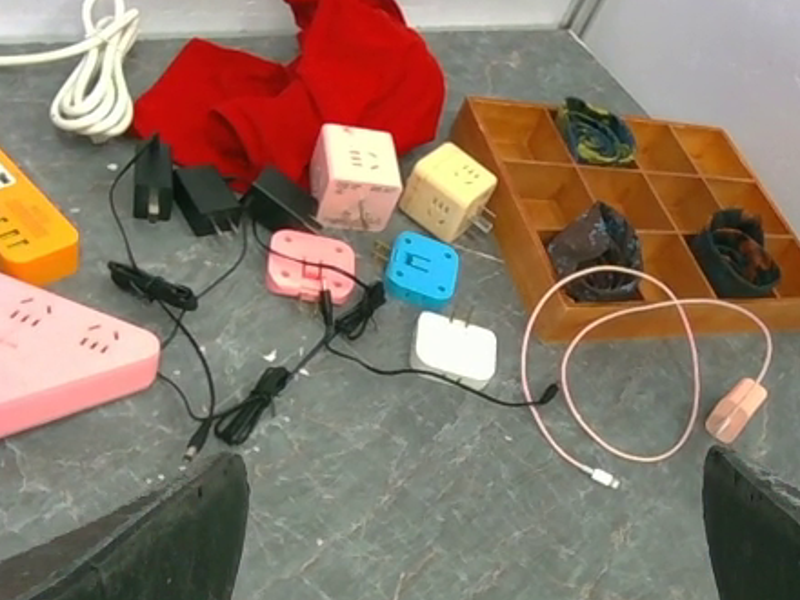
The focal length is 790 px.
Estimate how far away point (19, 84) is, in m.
0.61
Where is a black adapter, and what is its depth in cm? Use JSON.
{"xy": [210, 206], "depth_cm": 57.9}
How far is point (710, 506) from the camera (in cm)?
14.1
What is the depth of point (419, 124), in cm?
70.5
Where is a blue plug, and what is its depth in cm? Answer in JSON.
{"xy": [422, 260], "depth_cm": 64.5}
